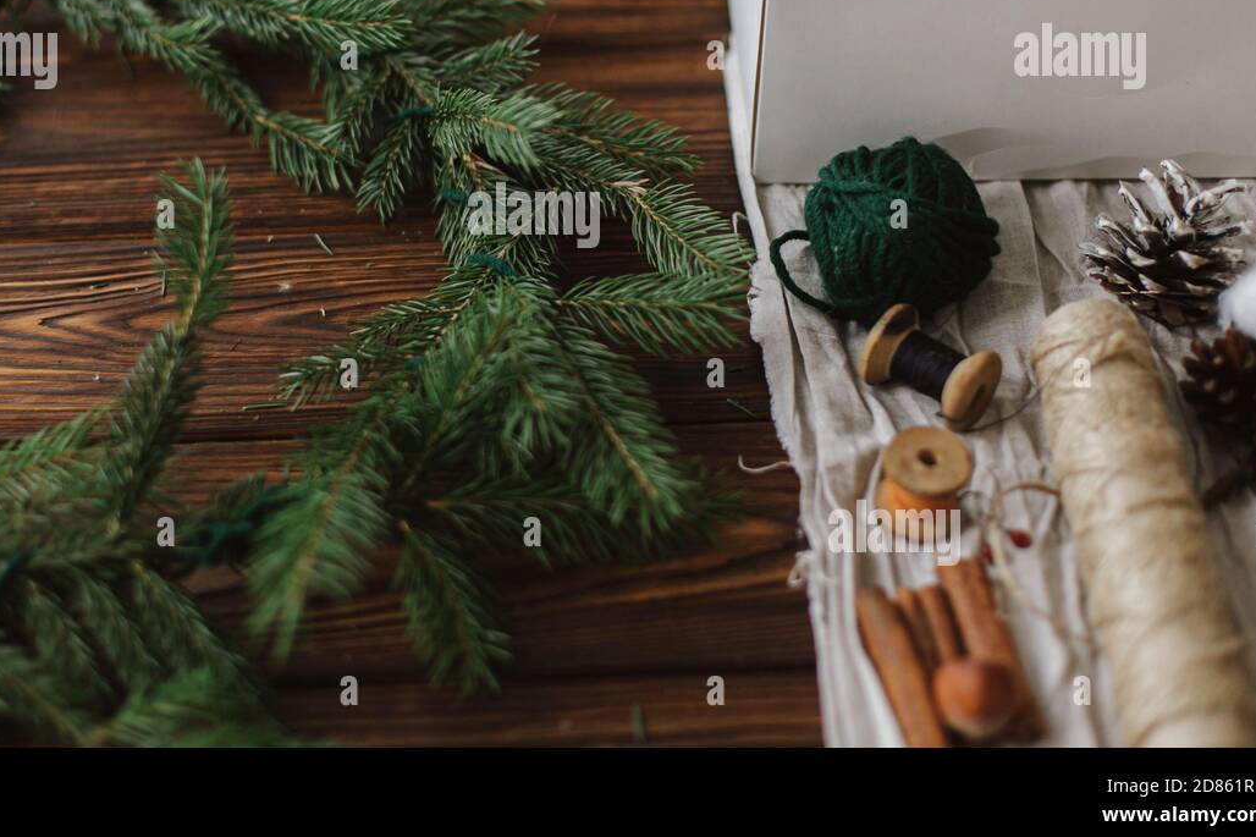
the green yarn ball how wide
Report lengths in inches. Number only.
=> 2.3
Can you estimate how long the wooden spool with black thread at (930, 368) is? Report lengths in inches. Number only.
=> 1.8
